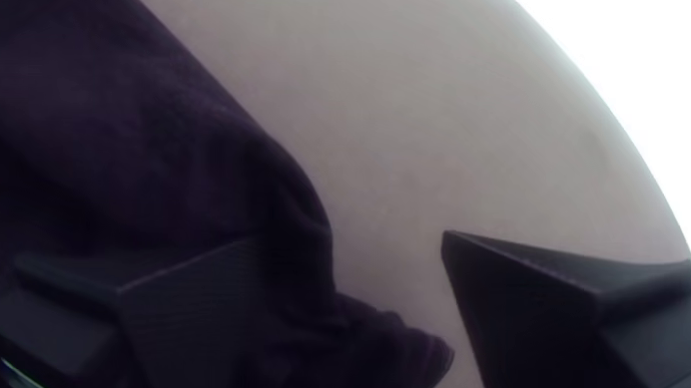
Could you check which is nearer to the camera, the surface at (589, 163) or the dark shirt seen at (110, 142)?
The dark shirt seen at (110, 142)
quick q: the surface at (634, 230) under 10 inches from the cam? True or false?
True
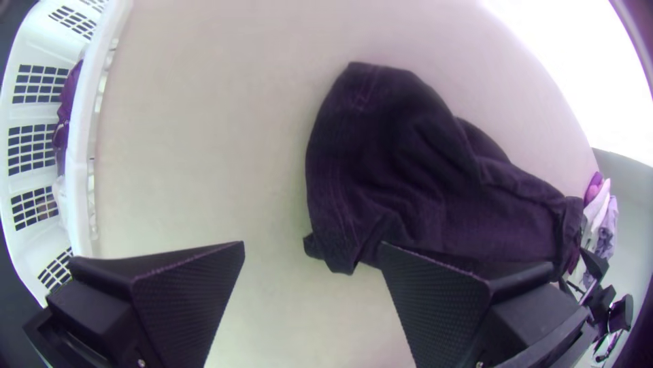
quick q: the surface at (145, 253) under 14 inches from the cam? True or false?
True
